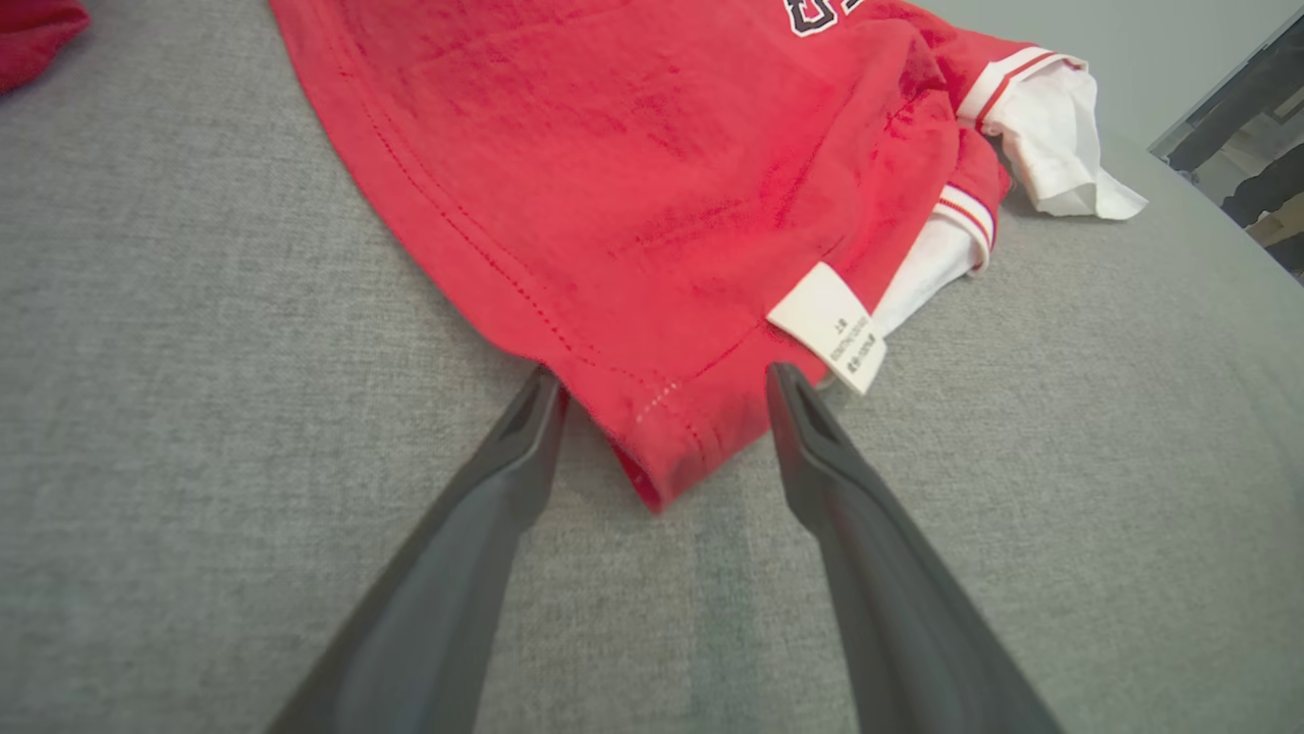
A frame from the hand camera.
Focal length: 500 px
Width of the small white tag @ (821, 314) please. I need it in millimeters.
30 mm
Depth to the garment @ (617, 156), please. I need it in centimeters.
14.4 cm
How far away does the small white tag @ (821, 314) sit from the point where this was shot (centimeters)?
13.1 cm
